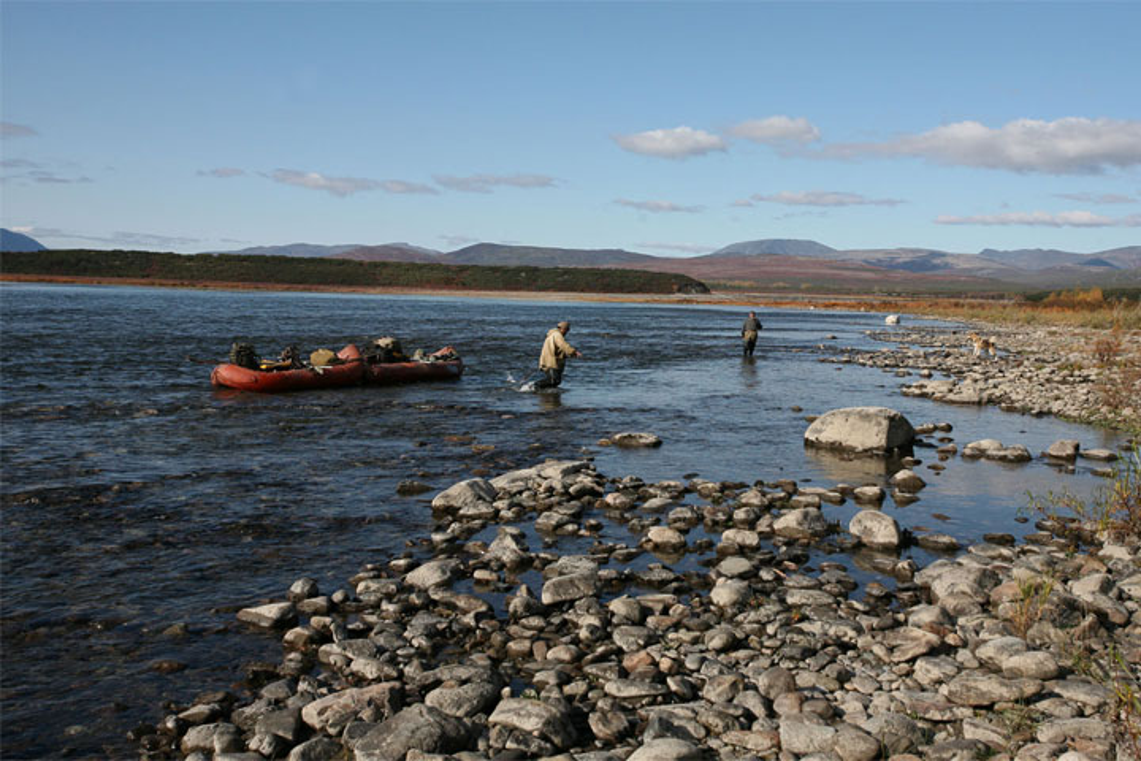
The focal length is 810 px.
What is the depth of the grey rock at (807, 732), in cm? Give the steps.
Edges: (778, 732), (836, 732)
True size: about 36.8 cm
Size in the image = 836 - 778 = 58 px
Distance = focal length * true size / size in the image = 810 * 36.8 / 58 = 513.9 cm
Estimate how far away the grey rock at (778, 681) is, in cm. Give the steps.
Edges: (758, 689), (792, 674)
True size: about 27.5 cm
Size in the image = sqrt((792 - 758)^2 + (689 - 674)^2) = 37 px
Distance = focal length * true size / size in the image = 810 * 27.5 / 37 = 602.0 cm
